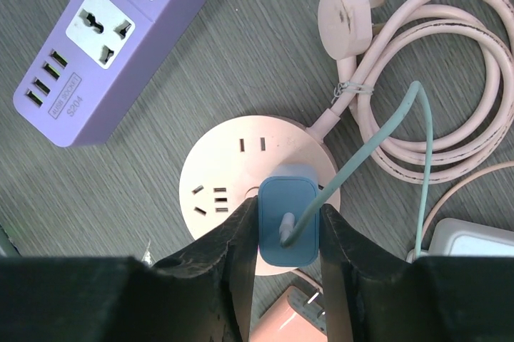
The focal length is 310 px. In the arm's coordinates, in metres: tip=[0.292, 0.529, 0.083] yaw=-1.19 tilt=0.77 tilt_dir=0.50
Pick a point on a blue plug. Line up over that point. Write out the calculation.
Blue plug: at (288, 190)
Going straight down, the gripper lands at: (289, 206)
Offset right in the image: about 0.001 m
Offset up in the image: about 0.010 m
Image right, in the arm's axes = (cos(yaw), sin(yaw)) = (cos(-1.19), sin(-1.19)) = (0.372, -0.928)
Image up, in the arm's axes = (-sin(yaw), cos(yaw)) = (0.928, 0.372)
Move = offset right * image right + offset up * image up = 0.001 * (0.372, -0.928) + 0.010 * (0.928, 0.372) = (0.010, 0.003) m
Goal = tip + move = (0.292, 0.529) + (0.010, 0.003) = (0.302, 0.532) m
Length of the move = sqrt(0.010^2 + 0.003^2) = 0.010 m
Lined up before the move (within 0.02 m)? 0.010 < 0.02, so yes
